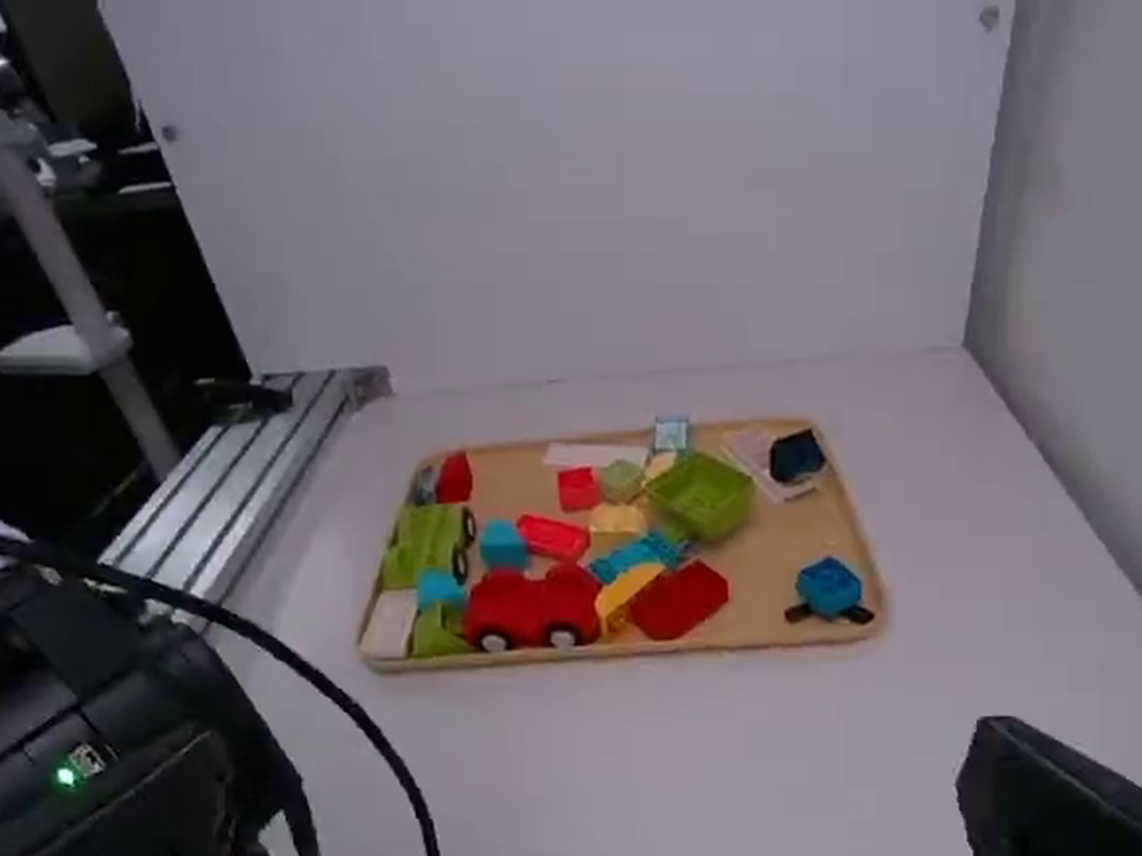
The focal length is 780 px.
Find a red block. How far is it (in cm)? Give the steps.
Location: (680, 601)
Edge pixels: (642, 631), (716, 572)
Apparent size = sqrt((716 - 642)**2 + (631 - 572)**2) = 95 px
Physical size ~ 6.7 cm
Distance from the camera = focal length * physical size / apparent size = 780 * 6.7 / 95 = 55.0 cm
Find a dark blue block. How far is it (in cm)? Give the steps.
Location: (796, 455)
Edge pixels: (768, 470), (819, 444)
Apparent size = sqrt((819 - 768)**2 + (470 - 444)**2) = 57 px
Physical size ~ 4.5 cm
Distance from the camera = focal length * physical size / apparent size = 780 * 4.5 / 57 = 61.6 cm
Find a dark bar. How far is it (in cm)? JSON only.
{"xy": [855, 614], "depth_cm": 52.2}
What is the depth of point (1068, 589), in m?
0.529
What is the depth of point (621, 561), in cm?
57.1
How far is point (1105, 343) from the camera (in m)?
0.577
